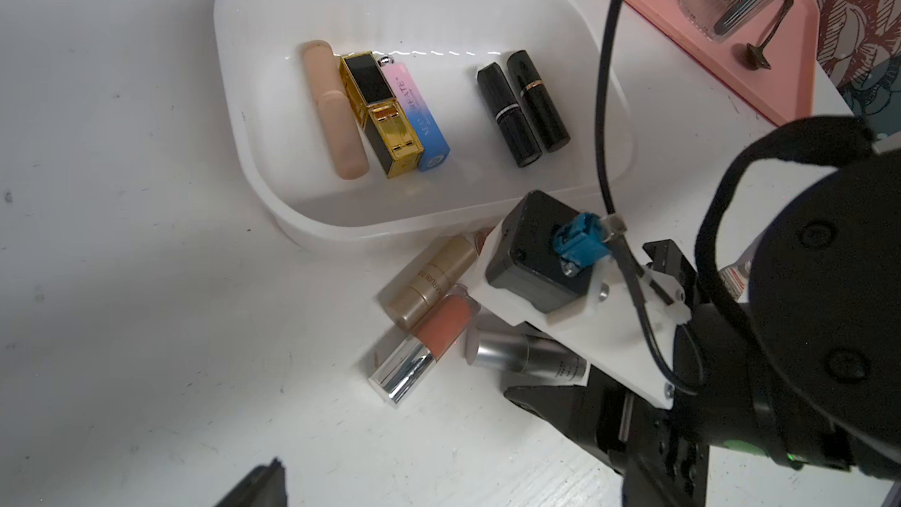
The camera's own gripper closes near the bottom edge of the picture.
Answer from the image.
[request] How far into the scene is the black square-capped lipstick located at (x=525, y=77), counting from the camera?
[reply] approx. 32.6 centimetres
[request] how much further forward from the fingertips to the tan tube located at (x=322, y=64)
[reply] approx. 22.6 centimetres
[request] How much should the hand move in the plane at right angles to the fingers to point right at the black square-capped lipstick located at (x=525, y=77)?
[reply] right by 5.6 centimetres, up by 5.2 centimetres
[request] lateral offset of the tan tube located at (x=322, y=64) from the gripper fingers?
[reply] left by 8.6 centimetres
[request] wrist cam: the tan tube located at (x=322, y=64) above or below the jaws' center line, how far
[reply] up by 6.5 centimetres
